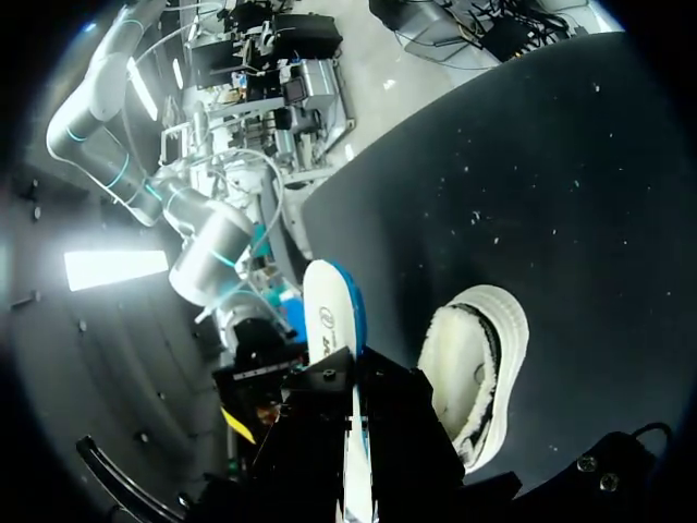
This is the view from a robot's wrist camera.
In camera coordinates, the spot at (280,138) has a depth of 2661 mm.
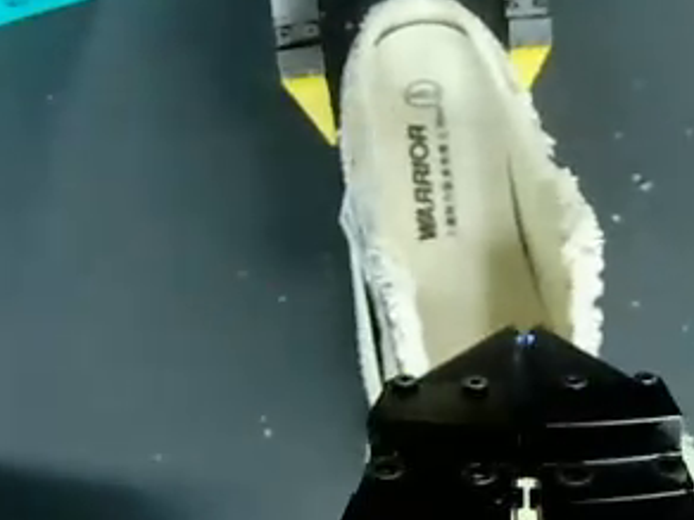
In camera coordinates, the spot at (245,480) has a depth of 265 mm.
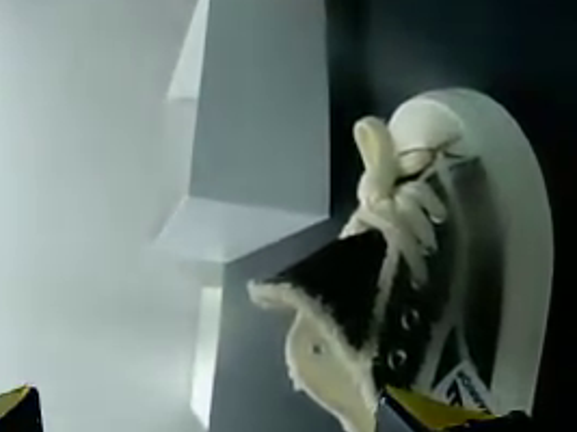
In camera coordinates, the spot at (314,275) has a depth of 190 mm.
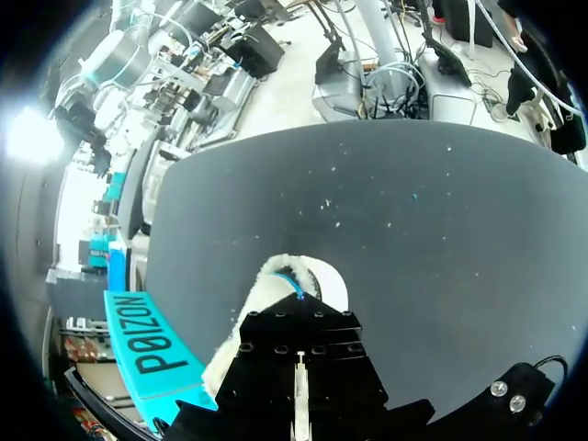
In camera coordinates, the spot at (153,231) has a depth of 445 mm.
